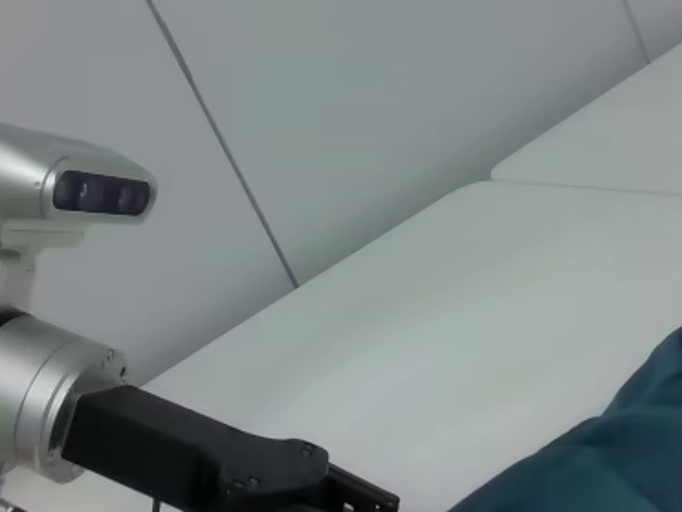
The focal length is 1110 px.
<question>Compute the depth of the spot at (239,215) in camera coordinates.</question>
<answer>Around 90.1 centimeters.</answer>
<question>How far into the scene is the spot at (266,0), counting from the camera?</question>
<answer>Somewhere near 87.1 centimeters.</answer>
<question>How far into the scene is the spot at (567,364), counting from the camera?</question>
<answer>Around 57.1 centimeters.</answer>
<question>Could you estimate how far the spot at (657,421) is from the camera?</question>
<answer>Around 46.2 centimeters.</answer>
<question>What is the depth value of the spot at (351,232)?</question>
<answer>Maybe 93.9 centimeters.</answer>
